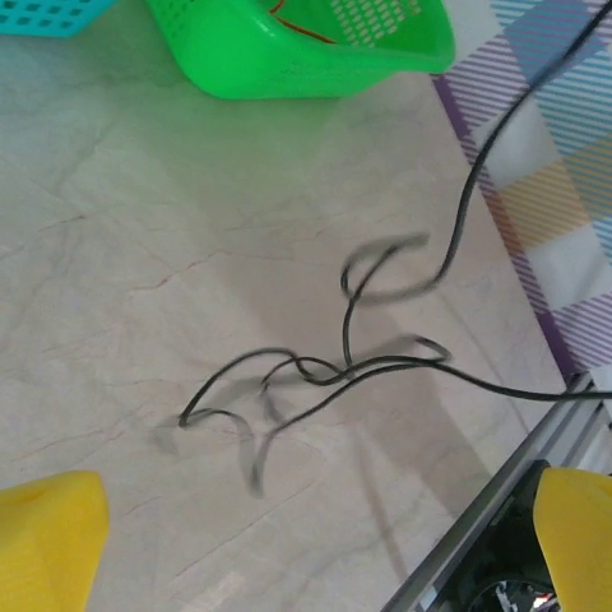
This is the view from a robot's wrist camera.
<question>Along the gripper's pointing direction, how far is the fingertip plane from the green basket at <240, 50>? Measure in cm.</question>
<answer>about 26 cm</answer>
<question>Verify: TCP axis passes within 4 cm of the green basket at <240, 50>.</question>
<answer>no</answer>
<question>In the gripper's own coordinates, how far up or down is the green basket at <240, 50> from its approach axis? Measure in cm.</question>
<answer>8 cm up</answer>
